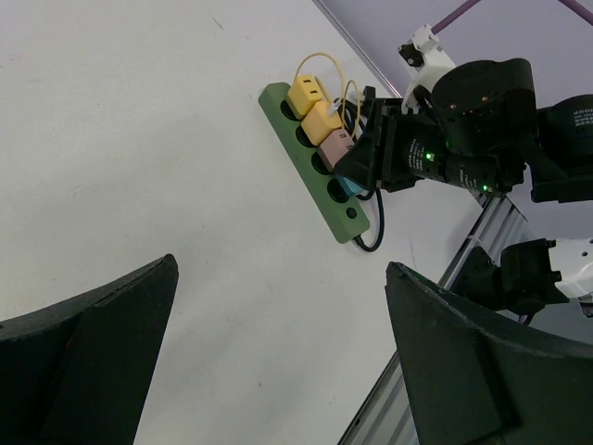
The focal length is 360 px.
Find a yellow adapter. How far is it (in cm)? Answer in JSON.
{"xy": [306, 93], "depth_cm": 48.0}
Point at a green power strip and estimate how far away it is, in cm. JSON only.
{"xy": [345, 217], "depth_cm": 49.5}
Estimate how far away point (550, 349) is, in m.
0.06
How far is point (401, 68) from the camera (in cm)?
74.1
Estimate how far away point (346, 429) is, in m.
0.41
